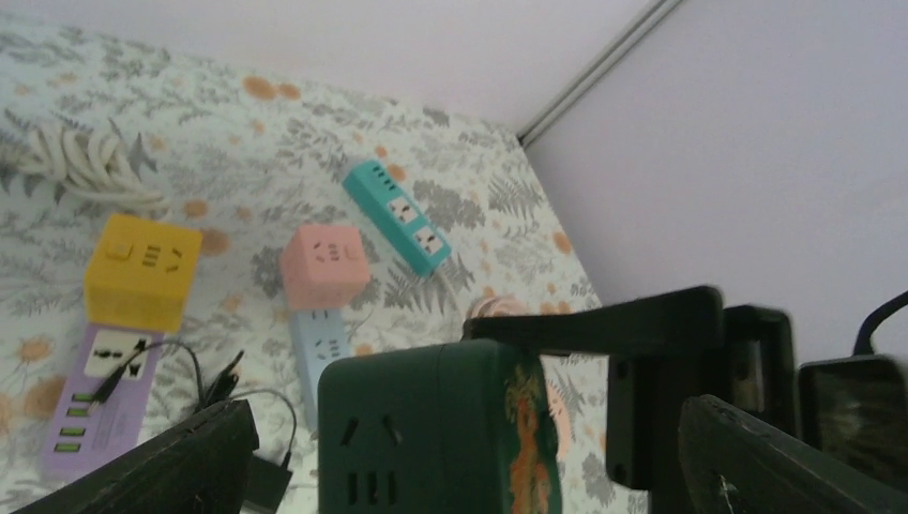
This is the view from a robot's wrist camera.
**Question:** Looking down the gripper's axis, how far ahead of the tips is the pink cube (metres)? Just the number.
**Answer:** 0.283

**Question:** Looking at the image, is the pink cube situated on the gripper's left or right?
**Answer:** left

